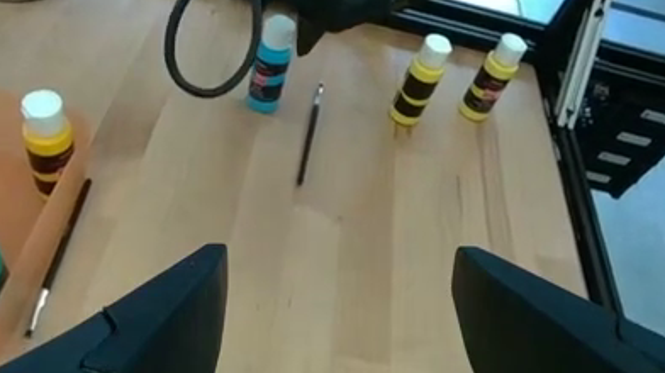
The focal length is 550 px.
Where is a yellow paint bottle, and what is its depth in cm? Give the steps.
Pixel: (48, 128)
Edges: (26, 147), (72, 135)
Size in the image = √((72 - 26)² + (147 - 135)²) = 48 px
Physical size ≈ 3.2 cm
Distance from the camera = focal length · physical size / size in the image = 550 · 3.2 / 48 = 36.7 cm
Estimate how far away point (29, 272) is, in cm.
37.5
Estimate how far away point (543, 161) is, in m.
0.599
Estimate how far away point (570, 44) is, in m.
0.662
